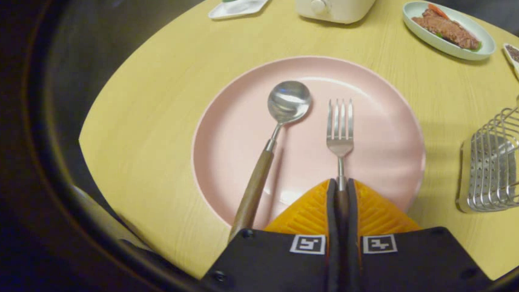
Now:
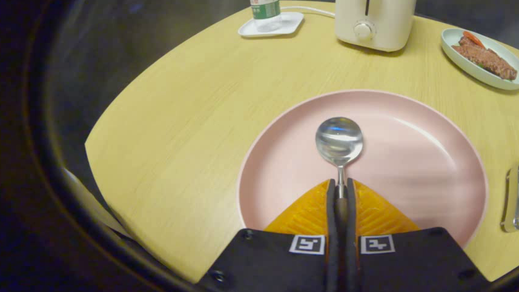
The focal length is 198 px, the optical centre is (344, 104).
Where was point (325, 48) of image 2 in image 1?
[287, 24]
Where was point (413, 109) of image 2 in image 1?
[357, 74]
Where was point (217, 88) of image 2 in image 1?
[188, 67]
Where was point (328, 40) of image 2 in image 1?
[290, 16]
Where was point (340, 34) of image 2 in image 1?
[299, 9]
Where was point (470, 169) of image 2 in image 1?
[413, 131]
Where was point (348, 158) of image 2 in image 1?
[295, 117]
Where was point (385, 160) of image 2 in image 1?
[328, 121]
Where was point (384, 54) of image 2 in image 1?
[341, 26]
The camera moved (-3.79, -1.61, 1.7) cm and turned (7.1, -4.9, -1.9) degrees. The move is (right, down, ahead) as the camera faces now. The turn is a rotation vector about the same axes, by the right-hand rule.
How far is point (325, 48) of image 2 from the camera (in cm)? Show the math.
Match in image 1: (287, 24)
Lens distortion: too large to triangulate
Depth ≈ 32.9 cm
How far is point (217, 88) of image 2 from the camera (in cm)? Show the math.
Match in image 1: (188, 67)
Lens distortion: too large to triangulate
Depth ≈ 25.3 cm
